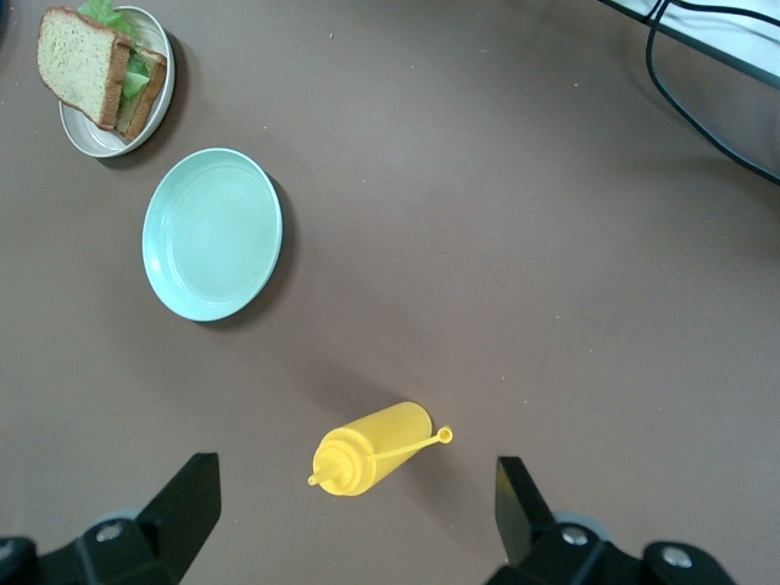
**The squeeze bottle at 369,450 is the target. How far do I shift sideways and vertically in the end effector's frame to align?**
4 mm to the left, 67 mm down

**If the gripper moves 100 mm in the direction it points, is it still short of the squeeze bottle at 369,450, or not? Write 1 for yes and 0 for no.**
1

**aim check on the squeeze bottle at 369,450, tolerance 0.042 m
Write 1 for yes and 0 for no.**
0

